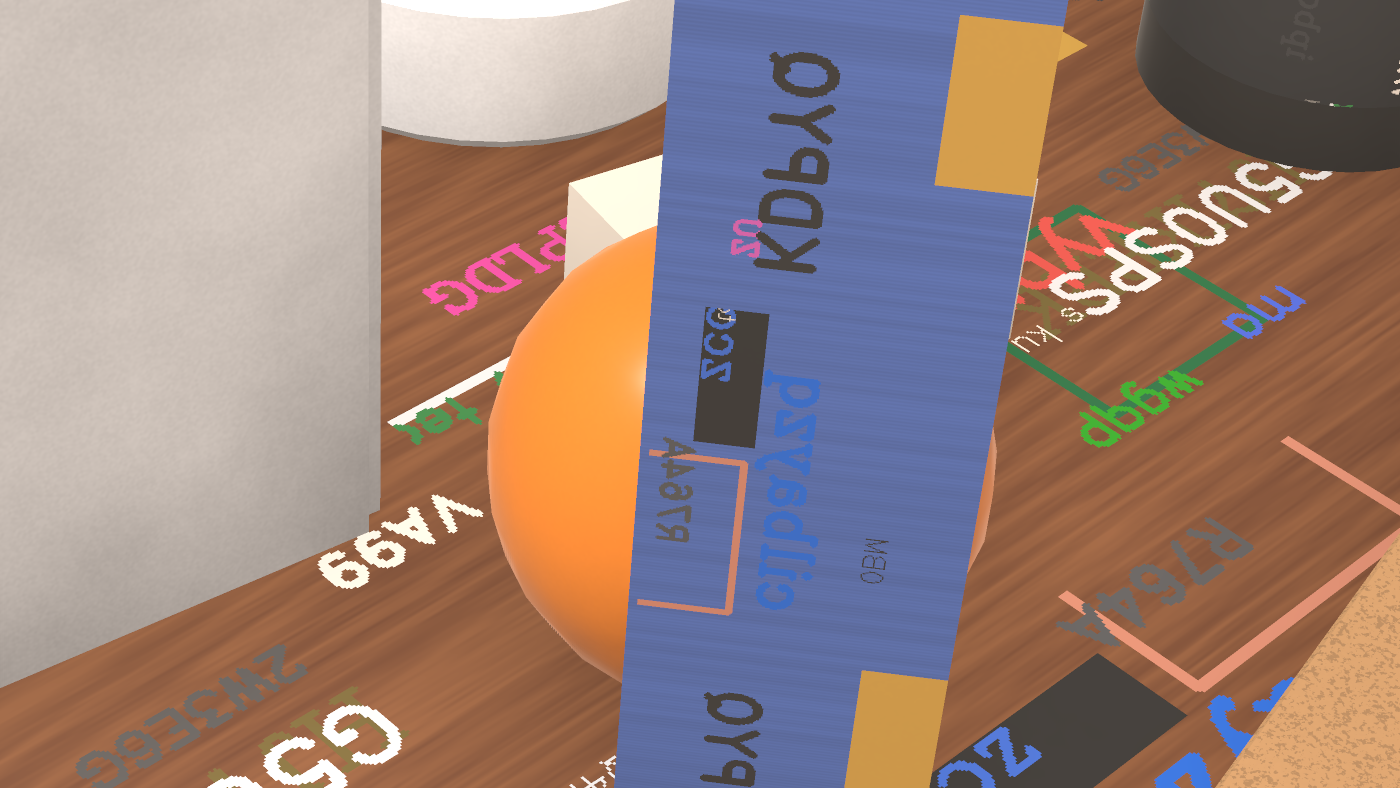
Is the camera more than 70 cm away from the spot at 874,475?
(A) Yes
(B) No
(B) No
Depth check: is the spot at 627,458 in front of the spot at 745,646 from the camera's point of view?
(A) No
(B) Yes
(A) No
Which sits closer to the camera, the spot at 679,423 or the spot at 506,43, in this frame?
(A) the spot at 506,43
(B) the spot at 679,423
(B) the spot at 679,423
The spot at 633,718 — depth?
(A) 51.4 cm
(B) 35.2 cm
(B) 35.2 cm
